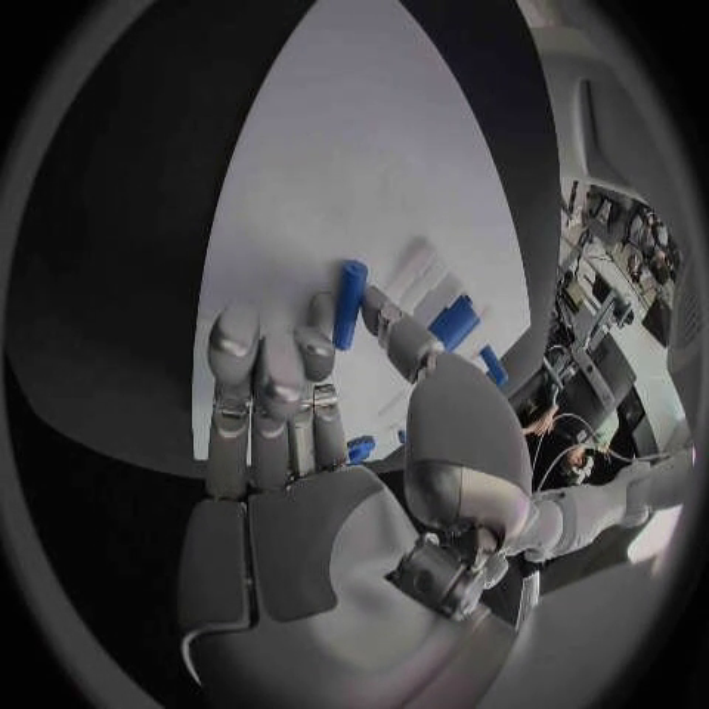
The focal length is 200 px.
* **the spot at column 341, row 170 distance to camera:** 0.081m.
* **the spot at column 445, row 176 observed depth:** 0.091m.
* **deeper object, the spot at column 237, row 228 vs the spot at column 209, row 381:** The spot at column 209, row 381.
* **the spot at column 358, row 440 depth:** 0.292m.
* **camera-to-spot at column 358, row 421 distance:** 0.254m.
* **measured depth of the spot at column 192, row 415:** 0.155m.
